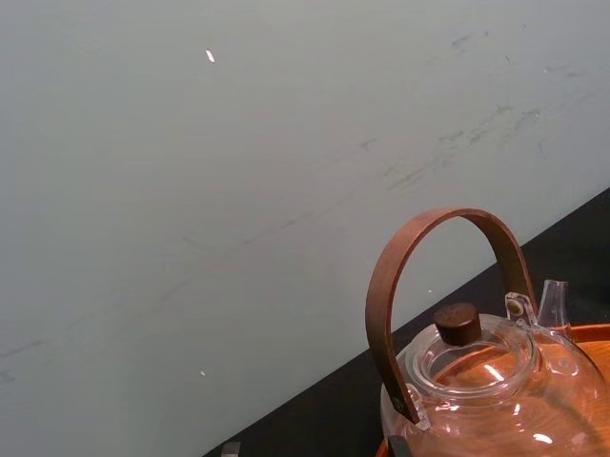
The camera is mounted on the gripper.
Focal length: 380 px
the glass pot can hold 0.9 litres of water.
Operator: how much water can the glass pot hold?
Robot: 0.9 litres
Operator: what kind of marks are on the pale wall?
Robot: faint grey scuffs and streaks
Operator: Please compare the spot at <235, 168> and the teapot at <477, 366> and say which is nearer to the camera. Answer in a sentence.
Robot: Out of the spot at <235, 168> and the teapot at <477, 366>, closest to the camera is the teapot at <477, 366>.
Operator: Depth of the spot at <47, 257> from the viewer? Answer in a sentence.
Robot: The estimated depth of the spot at <47, 257> from the camera is 0.335m.
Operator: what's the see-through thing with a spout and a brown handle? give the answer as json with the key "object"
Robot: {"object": "teapot"}
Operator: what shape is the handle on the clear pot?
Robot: a tall curved arch
